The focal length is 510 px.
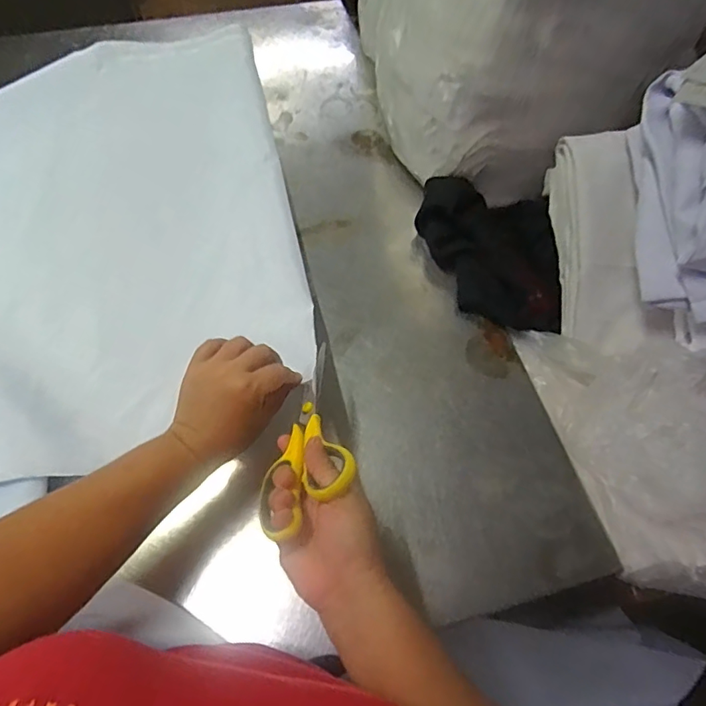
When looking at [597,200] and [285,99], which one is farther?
[285,99]

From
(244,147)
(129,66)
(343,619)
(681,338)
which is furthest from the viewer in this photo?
(129,66)

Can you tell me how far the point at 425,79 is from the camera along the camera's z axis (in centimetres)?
61.6

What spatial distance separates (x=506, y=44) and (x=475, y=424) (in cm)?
40.8

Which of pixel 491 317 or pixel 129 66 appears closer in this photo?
pixel 491 317

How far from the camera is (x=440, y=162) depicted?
659mm

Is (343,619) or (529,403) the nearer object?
(343,619)

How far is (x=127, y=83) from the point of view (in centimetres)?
77.5

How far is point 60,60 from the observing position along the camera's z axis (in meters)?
0.806

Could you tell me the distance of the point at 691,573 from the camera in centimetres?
46.8

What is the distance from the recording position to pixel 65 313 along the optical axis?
589mm

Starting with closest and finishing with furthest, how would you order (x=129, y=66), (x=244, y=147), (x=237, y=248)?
1. (x=237, y=248)
2. (x=244, y=147)
3. (x=129, y=66)

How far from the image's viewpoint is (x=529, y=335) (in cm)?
61.7

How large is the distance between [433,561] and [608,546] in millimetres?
172

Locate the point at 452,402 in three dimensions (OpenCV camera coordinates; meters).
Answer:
(0.109, 0.055, 0.559)

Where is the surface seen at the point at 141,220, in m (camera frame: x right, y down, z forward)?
(-0.279, -0.174, 0.666)

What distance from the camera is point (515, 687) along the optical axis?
0.907 m

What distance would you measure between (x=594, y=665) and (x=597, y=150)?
0.903 metres

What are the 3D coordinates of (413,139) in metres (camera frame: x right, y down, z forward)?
(0.081, -0.289, 0.683)

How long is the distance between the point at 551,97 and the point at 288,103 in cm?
41.0

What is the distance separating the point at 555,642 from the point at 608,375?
2.141 ft

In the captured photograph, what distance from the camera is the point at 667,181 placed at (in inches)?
20.13

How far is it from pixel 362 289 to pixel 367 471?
23.6 centimetres
